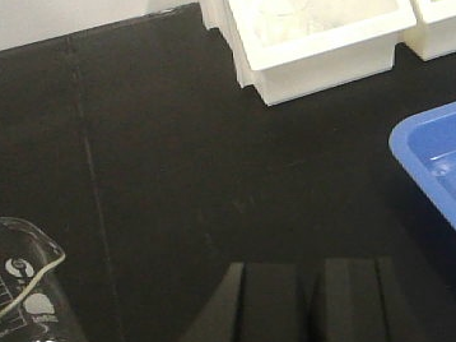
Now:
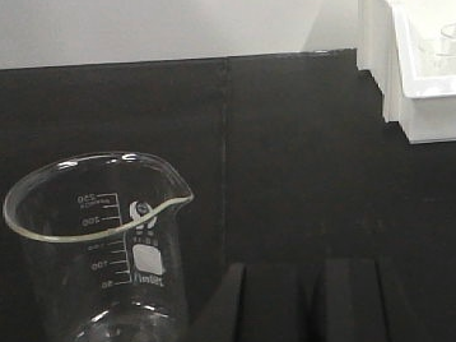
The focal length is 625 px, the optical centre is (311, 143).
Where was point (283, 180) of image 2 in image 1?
[153, 173]
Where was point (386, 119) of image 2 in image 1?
[241, 84]
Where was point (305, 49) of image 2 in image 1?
[149, 10]
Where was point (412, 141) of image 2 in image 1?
[269, 103]
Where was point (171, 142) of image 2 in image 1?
[31, 151]
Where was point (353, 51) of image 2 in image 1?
[198, 6]
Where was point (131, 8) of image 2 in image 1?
out of view
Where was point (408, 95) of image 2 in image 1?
[254, 68]
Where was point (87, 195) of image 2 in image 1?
out of view
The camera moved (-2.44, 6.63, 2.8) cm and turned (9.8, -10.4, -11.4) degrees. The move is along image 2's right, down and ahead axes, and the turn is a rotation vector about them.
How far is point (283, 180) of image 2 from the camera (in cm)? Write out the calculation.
In image 1: (153, 173)
Lens distortion: small
Without the rotation = (153, 173) rotated by (-9.8, 10.4, 11.4) degrees = (254, 258)
Parallax in y = 258 − 180 = 78 px
Pixels from centre = 258 − 143 = 115 px
Depth = (focal length × move down − pixels from centre × move ahead) / parallax = (625 × 6.63 − 115 × 2.8) / 78 = (4143.75 − 322) / 78 = 3821.75 / 78 = 49.0 cm
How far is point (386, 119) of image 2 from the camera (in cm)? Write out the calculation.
In image 1: (241, 84)
Lens distortion: small
Without the rotation = (241, 84) rotated by (-9.8, 10.4, 11.4) degrees = (357, 189)
Parallax in y = 189 − 119 = 70 px
Pixels from centre = 189 − 143 = 46 px
Depth = (focal length × move down − pixels from centre × move ahead) / parallax = (625 × 6.63 − 46 × 2.8) / 70 = (4143.75 − 128.8) / 70 = 4014.95 / 70 = 57.4 cm
